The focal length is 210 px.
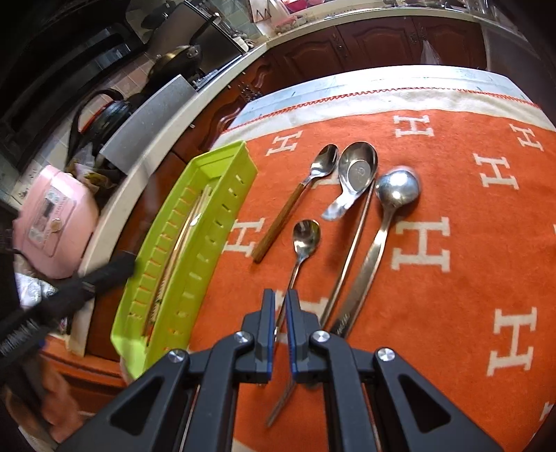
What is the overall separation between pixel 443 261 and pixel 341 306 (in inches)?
3.24

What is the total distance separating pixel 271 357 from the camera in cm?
7.1

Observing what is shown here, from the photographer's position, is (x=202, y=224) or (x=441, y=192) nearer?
(x=441, y=192)

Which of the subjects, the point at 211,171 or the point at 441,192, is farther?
the point at 211,171

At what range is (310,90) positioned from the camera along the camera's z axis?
345mm

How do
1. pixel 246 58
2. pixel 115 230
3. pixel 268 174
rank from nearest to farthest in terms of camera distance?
pixel 268 174
pixel 115 230
pixel 246 58

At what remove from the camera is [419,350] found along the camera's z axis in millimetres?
99

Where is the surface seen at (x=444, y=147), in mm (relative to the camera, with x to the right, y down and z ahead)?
(167, -93, 150)

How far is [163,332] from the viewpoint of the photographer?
0.537 ft

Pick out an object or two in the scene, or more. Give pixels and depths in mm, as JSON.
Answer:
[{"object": "spoon handle", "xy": [295, 277], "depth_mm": 169}]

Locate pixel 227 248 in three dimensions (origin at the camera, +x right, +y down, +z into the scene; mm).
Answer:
(-56, 9, 228)

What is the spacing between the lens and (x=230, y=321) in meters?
0.179

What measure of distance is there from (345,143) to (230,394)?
0.810 ft

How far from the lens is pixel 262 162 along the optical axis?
278 mm

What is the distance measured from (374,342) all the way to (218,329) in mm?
136

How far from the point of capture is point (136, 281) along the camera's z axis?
234 millimetres

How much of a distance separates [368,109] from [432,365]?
0.959ft

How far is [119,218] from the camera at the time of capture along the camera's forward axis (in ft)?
1.012
